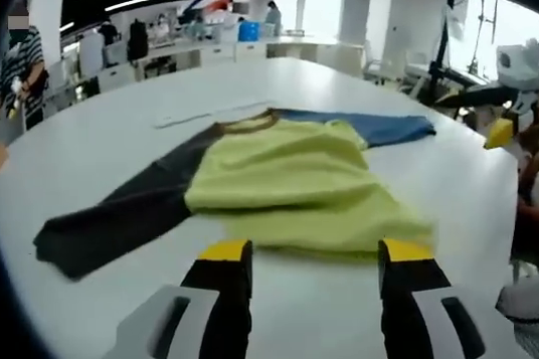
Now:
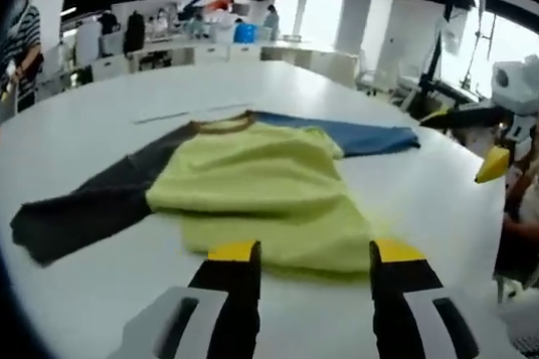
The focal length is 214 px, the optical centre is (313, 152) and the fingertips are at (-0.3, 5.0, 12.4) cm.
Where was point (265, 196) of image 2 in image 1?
[303, 189]
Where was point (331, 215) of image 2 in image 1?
[366, 202]
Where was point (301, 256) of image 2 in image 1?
[343, 241]
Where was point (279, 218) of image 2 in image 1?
[318, 208]
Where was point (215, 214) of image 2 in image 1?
[257, 210]
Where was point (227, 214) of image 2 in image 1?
[269, 209]
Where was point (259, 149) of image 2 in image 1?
[291, 145]
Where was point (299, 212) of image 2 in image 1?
[336, 201]
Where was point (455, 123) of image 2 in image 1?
[464, 103]
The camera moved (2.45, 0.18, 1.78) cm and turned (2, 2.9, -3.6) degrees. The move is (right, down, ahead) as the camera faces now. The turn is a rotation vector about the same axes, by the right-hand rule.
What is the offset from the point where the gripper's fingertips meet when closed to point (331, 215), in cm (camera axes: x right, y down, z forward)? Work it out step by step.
In image 1: (366, 202)
Lens distortion: too large to triangulate
Depth by eye ≈ 19.7 cm
Right of the camera ≈ 1.7 cm
Down from the camera ≈ 6.0 cm
From the fingertips = (right, down, depth) - fingertips = (1.7, 6.0, 19.7) - (-0.3, 5.0, 12.4) = (2.0, 1.0, 7.3) cm
Between the fingers? no
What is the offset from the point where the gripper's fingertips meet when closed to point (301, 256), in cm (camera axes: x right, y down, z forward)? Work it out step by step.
In image 1: (343, 241)
Lens distortion: too large to triangulate
Depth by eye ≈ 15.7 cm
Right of the camera ≈ -1.0 cm
Down from the camera ≈ 8.4 cm
From the fingertips = (right, down, depth) - fingertips = (-1.0, 8.4, 15.7) - (-0.3, 5.0, 12.4) = (-0.7, 3.4, 3.3) cm
Between the fingers? no
